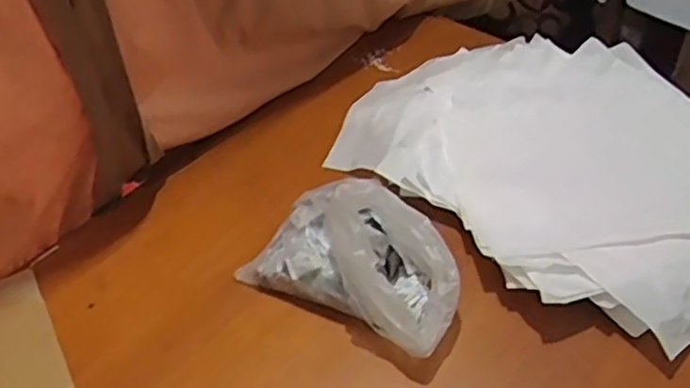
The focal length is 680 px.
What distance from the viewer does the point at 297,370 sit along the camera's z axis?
0.764m

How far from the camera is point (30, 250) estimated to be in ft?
3.003

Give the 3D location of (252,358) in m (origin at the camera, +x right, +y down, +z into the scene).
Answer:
(-0.107, 0.190, 0.781)

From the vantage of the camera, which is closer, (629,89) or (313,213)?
(313,213)

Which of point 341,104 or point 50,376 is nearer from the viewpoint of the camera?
point 50,376

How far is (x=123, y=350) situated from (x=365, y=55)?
628 millimetres

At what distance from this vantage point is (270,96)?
3.455 ft

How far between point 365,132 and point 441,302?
0.335 metres

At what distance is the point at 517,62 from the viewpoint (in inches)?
39.03

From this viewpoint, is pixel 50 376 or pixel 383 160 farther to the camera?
pixel 383 160

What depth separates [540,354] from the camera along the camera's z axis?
2.465ft

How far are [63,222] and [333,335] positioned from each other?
1.408ft

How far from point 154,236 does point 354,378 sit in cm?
33.5

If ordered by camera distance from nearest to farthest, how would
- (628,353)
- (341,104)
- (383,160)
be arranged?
(628,353)
(383,160)
(341,104)

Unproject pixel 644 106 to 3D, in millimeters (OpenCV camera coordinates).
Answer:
(427, -124, 965)

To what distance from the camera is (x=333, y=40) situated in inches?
42.76

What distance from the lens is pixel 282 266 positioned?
78.4cm

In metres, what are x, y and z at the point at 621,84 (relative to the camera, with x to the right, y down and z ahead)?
(0.405, -0.161, 0.989)

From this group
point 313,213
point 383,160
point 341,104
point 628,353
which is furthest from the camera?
point 341,104

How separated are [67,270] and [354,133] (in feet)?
1.416

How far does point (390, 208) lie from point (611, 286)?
0.251 m

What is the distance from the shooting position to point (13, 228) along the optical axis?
2.729 ft

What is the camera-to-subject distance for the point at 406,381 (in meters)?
0.722
